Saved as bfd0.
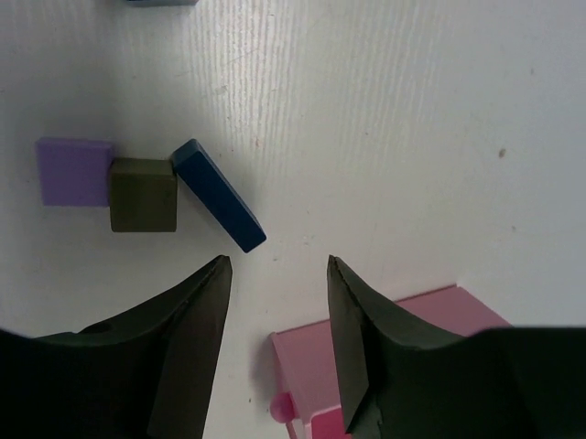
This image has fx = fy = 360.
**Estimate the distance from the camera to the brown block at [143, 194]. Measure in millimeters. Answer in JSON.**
{"result_mm": 163}

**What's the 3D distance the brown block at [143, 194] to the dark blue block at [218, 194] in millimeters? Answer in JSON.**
{"result_mm": 34}

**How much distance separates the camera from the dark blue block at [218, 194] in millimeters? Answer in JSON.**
{"result_mm": 173}

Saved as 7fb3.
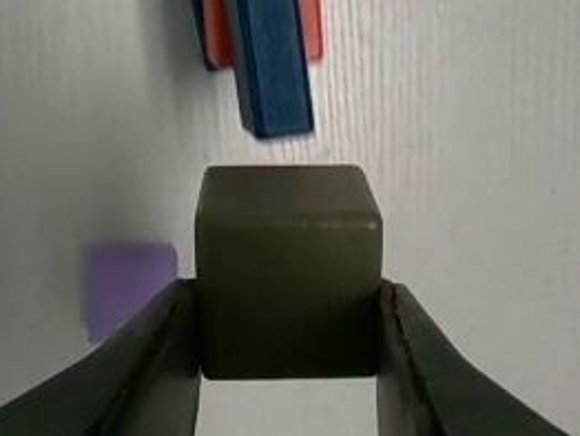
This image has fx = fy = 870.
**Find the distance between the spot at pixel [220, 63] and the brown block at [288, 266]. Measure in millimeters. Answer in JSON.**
{"result_mm": 112}

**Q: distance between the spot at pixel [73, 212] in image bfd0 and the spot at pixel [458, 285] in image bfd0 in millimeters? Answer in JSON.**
{"result_mm": 286}

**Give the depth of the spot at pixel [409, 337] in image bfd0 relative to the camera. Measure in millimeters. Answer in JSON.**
{"result_mm": 70}

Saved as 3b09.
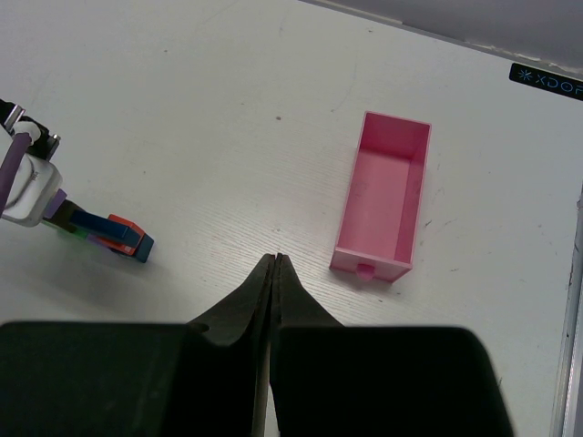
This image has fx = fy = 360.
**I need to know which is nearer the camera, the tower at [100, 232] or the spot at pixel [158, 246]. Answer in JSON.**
{"result": "tower at [100, 232]"}

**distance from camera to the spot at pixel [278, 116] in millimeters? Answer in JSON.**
{"result_mm": 479}

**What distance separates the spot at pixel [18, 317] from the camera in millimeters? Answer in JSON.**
{"result_mm": 393}

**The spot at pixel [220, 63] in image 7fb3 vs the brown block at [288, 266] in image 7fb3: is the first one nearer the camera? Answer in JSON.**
{"result": false}

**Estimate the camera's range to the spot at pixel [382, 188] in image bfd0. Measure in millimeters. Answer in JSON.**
{"result_mm": 237}

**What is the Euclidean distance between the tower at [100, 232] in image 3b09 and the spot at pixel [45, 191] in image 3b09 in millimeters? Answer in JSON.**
{"result_mm": 120}

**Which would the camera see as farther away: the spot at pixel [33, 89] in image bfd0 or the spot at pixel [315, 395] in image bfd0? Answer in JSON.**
{"result": "spot at pixel [315, 395] in image bfd0"}

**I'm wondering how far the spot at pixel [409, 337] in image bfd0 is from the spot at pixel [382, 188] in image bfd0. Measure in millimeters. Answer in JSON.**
{"result_mm": 177}

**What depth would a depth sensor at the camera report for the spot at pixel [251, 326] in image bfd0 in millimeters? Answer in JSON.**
{"result_mm": 252}

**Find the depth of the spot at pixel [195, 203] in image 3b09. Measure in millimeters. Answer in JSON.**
{"result_mm": 437}

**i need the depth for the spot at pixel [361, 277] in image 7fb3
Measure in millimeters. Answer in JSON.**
{"result_mm": 139}

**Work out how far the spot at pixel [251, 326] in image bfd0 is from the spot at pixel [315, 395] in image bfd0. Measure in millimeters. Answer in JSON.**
{"result_mm": 65}

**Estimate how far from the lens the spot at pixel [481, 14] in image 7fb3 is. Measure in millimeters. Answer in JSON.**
{"result_mm": 302}

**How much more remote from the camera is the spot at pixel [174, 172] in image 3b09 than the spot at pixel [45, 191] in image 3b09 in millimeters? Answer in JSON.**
{"result_mm": 232}

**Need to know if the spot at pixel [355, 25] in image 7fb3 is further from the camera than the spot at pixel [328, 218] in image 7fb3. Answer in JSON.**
{"result": true}

